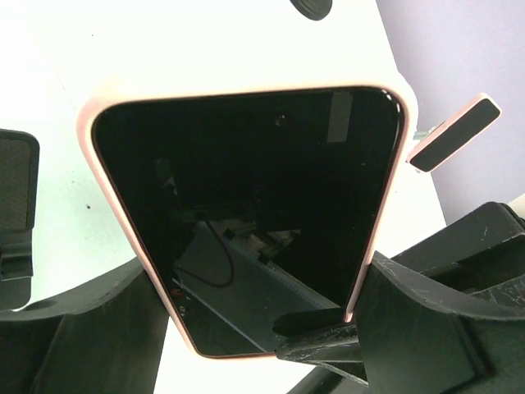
Prompt: Tell the distance of the fingers tips to the phone near x=244, y=180. Answer in centimetres. Round it. Tell me briefly.
Response: 7cm in a straight line.

